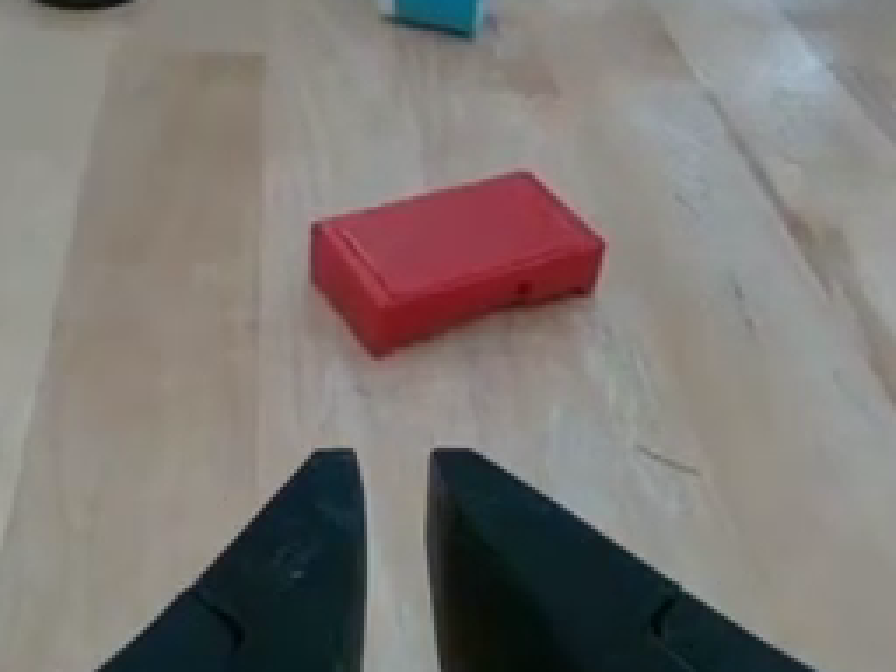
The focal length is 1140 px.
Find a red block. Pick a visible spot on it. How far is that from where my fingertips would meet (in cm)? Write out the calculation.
Where the fingertips would meet: at (387, 486), depth ≈ 11.0 cm
Red block: at (477, 246), depth ≈ 26.2 cm
Forward = object depth - fingertip depth = 26.2 - 11.0 = 15.2 cm
Right of the fingertips ≈ 3.5 cm
Down from the fingertips ≈ -2.9 cm
Distance = sqrt(forward^2 + right^2 + down^2) = sqrt(15.2^2 + 3.5^2 + (-2.9)^2) = 15.9 cm
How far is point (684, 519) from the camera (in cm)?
21.9
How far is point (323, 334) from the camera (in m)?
0.260
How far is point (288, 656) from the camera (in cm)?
6.6
